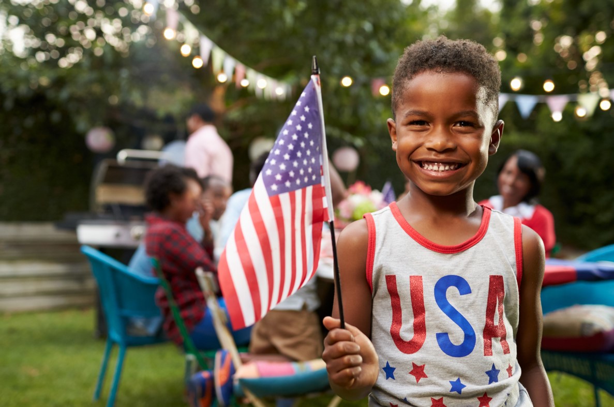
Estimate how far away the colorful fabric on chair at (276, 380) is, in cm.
226.4
